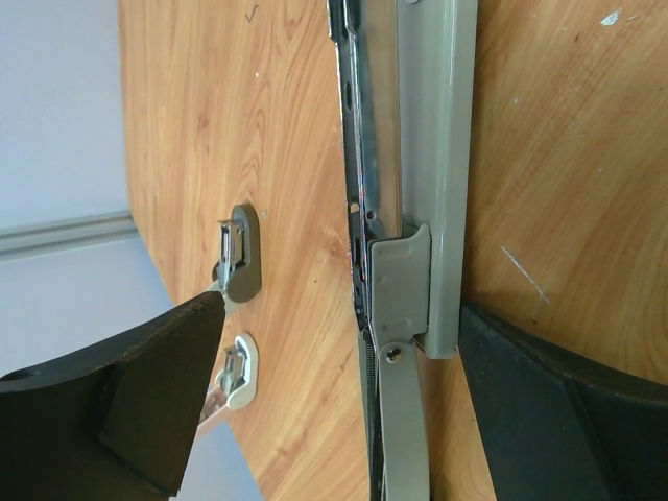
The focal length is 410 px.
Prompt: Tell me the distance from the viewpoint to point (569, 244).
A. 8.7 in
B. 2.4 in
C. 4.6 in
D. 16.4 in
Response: C

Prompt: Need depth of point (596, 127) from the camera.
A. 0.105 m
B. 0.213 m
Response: A

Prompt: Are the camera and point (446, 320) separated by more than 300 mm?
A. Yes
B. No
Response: B

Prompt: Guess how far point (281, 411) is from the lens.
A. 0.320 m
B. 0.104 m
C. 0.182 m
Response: A

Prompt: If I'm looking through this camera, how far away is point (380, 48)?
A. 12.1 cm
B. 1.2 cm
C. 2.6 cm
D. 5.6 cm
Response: A

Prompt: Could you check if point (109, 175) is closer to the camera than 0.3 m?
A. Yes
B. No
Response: B

